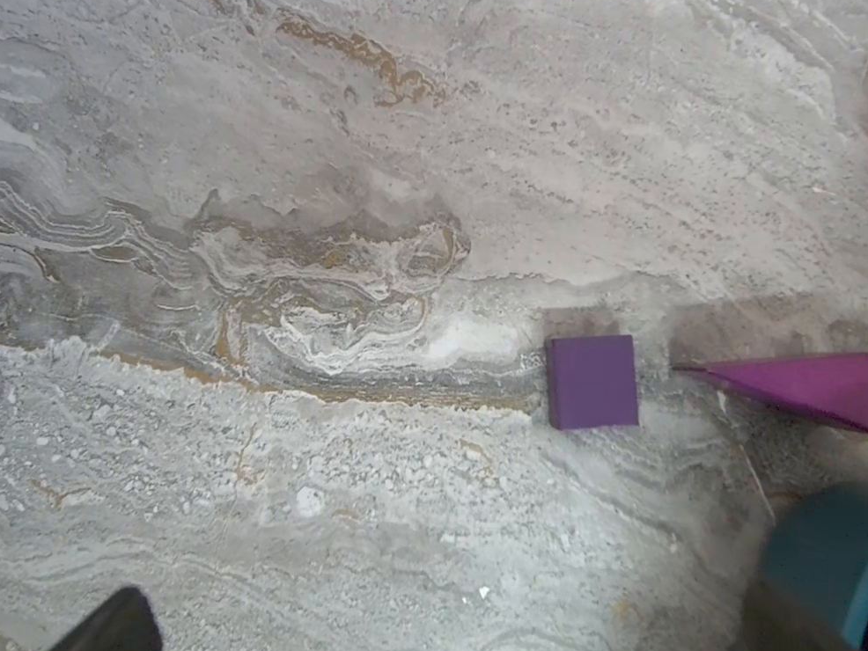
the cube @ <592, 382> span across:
3.1 cm
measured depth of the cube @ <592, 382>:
20.6 cm
